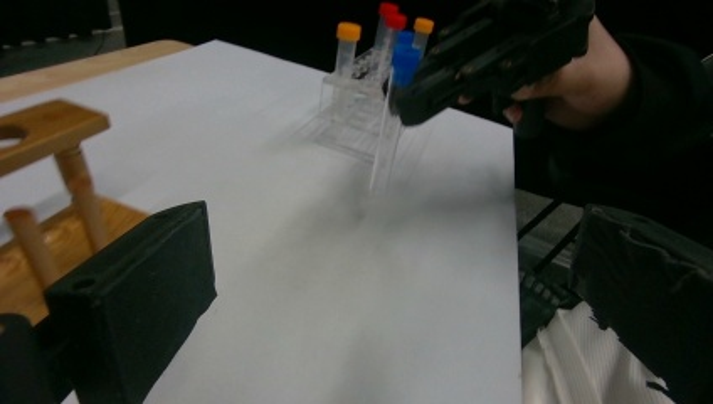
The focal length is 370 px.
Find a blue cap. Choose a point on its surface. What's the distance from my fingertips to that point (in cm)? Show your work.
Where the fingertips would meet: pixel (387, 226), depth ≈ 11.4 cm
Blue cap: pixel (407, 54), depth ≈ 20.9 cm
Ahead = object depth − fingertip depth = 20.9 − 11.4 = 9.5 cm
Right of the fingertips ≈ 2.0 cm
Down from the fingertips ≈ -9.2 cm
Total distance = √(ahead² + right² + down²) = √(9.5² + 2.0² + (-9.2)²) = 13.4 cm
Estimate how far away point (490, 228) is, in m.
0.33
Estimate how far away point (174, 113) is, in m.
0.40
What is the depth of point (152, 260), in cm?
6.5
